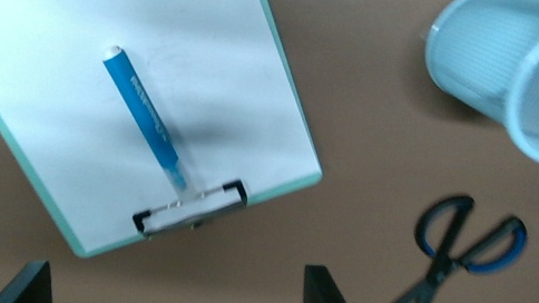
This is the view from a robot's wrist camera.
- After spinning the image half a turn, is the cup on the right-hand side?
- no
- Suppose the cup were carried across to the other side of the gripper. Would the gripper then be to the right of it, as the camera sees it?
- yes
